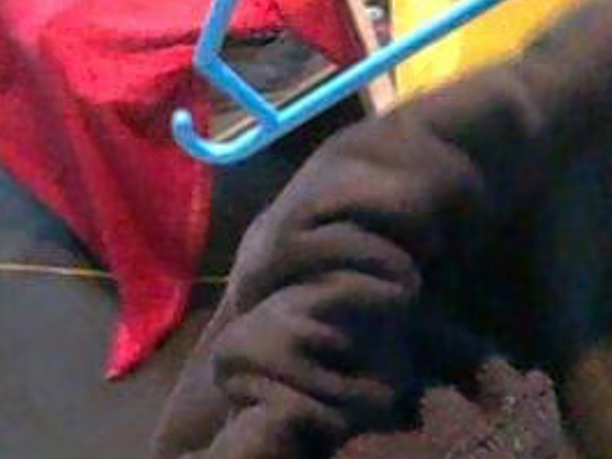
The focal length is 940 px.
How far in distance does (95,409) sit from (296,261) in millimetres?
1125

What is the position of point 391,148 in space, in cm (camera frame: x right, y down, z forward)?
(1.0, -0.9, 11.0)

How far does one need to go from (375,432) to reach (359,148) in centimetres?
3.4

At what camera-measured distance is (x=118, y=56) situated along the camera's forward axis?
1098 mm

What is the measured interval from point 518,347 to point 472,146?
0.088 feet

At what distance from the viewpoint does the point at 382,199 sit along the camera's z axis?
10.8cm

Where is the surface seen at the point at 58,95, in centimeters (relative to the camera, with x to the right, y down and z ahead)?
(-29.7, -15.9, 112.4)

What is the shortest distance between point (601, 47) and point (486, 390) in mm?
43

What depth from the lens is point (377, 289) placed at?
0.105 metres

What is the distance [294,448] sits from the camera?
0.096 metres

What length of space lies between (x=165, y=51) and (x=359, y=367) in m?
1.032

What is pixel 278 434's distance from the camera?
97mm

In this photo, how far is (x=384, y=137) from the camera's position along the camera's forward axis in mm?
111

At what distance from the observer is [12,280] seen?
1481 mm

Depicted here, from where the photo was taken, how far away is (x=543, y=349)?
0.118 metres

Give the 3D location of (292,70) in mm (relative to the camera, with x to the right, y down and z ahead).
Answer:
(-20, -209, 1255)

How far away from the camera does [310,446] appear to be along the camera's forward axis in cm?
9.6
